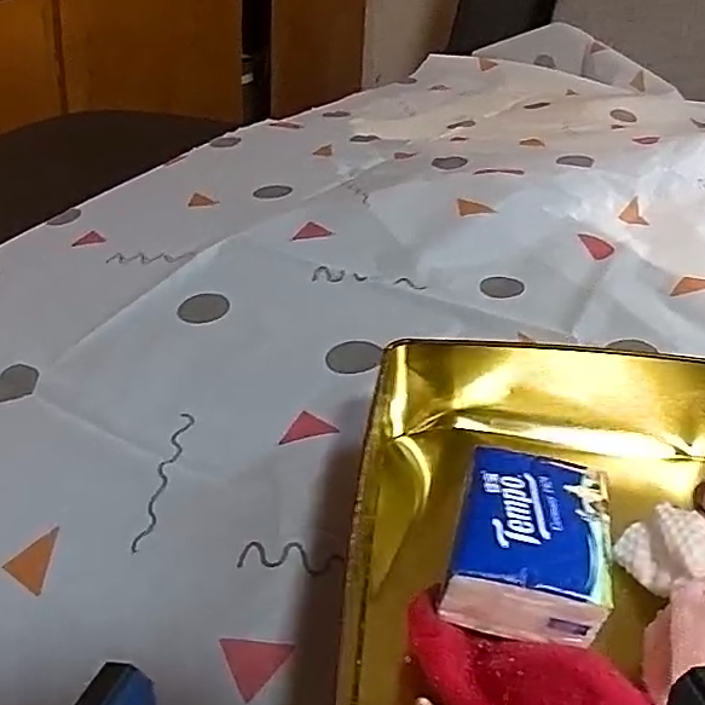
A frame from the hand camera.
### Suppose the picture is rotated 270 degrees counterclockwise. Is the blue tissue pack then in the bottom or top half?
bottom

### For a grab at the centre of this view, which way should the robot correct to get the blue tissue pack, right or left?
right

